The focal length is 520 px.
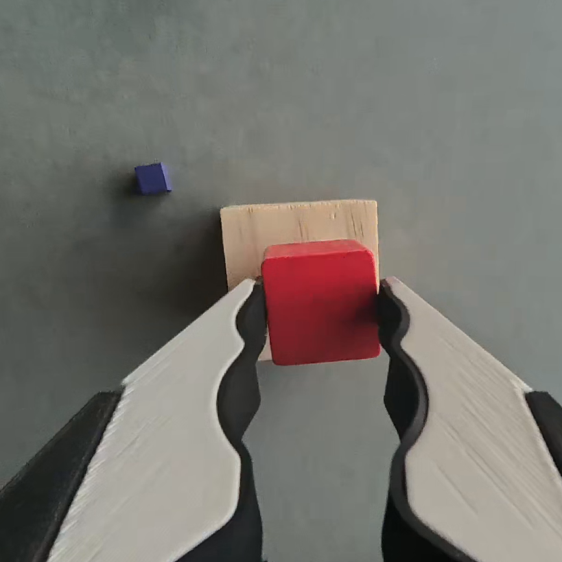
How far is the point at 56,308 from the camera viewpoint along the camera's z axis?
0.223 meters

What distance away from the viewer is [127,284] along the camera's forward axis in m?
0.222

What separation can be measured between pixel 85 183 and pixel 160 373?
13.9 centimetres

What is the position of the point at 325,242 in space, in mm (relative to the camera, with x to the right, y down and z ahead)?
(14, -10, 155)

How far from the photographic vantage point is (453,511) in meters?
0.067

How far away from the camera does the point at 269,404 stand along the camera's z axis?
0.232 meters

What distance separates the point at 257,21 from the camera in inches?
8.26

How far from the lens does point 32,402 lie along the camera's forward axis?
22.8 cm

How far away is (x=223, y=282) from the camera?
0.734 ft

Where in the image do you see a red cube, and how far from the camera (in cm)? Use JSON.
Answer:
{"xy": [321, 304], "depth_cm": 13.4}

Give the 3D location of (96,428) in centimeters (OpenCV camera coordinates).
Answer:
(-3.0, 2.5, 8.7)

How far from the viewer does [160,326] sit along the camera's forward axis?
225mm
